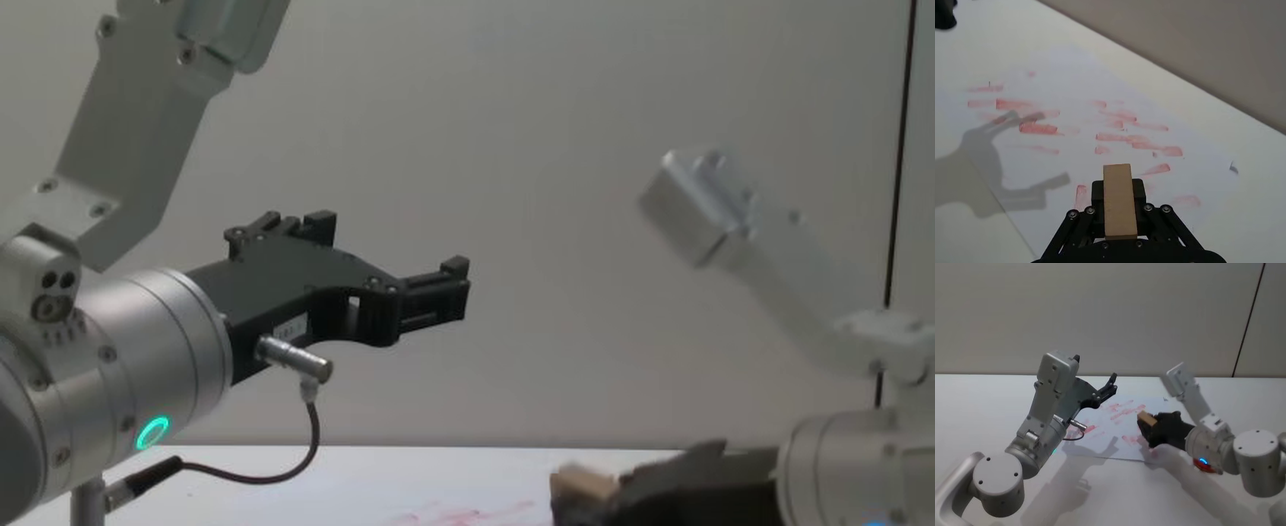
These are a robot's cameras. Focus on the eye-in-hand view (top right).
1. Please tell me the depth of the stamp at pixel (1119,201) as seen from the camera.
14.6 centimeters
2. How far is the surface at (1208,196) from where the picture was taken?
25.6 centimeters
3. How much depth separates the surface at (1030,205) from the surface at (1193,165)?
4.6 centimeters
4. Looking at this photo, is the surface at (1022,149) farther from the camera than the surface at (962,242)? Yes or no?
yes
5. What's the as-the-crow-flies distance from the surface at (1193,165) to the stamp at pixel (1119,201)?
15.6 centimeters
